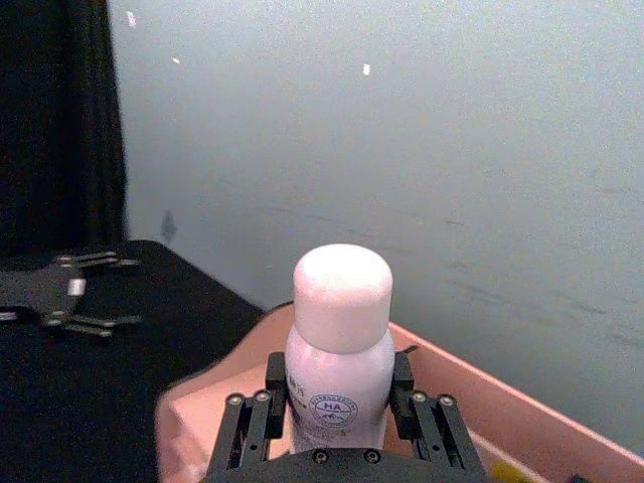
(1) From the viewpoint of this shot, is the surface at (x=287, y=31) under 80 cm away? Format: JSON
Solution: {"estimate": true}
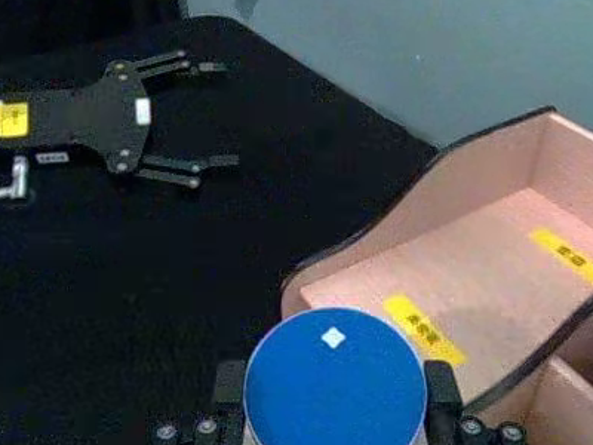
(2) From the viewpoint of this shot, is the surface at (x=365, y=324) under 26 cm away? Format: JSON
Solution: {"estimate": true}
